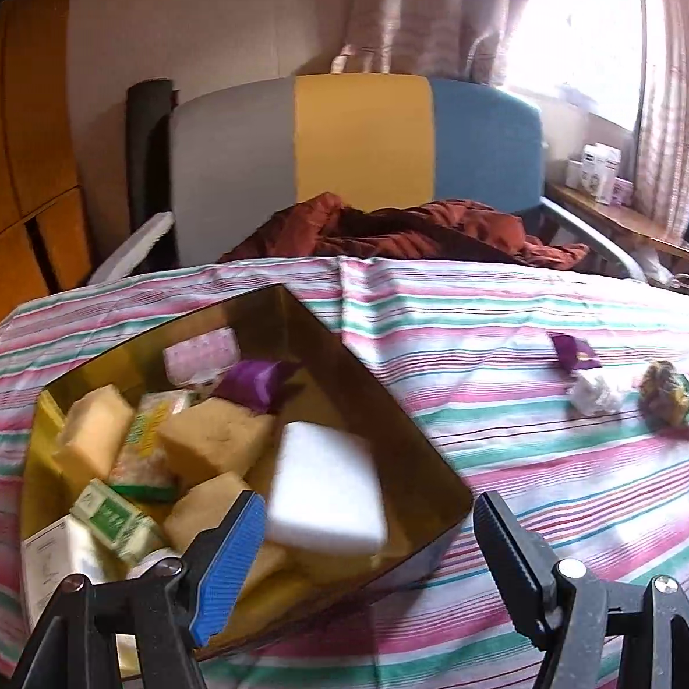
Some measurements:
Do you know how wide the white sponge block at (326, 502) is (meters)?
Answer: 0.059 m.
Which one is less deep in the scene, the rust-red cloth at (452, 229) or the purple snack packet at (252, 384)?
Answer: The purple snack packet.
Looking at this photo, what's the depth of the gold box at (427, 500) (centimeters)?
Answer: 22.6 cm.
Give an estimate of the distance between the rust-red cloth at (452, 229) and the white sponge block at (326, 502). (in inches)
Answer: 21.9 in.
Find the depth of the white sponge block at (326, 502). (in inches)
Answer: 7.0 in.
